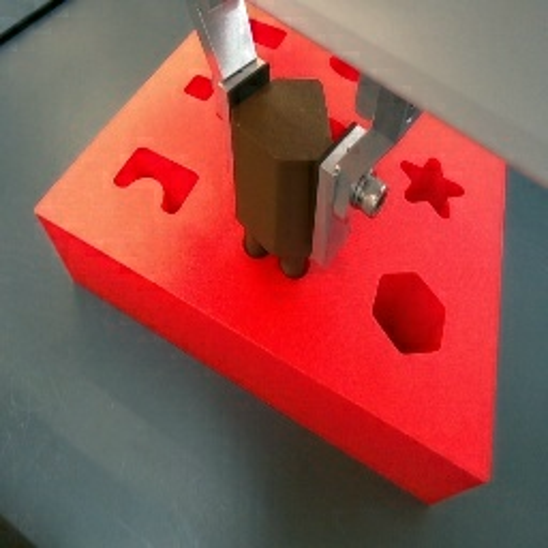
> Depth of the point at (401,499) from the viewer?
approx. 0.165m
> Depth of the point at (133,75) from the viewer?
approx. 0.298m
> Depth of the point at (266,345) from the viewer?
approx. 0.143m
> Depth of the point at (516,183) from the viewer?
approx. 0.271m
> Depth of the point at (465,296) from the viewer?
approx. 0.160m
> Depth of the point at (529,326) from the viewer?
approx. 0.214m
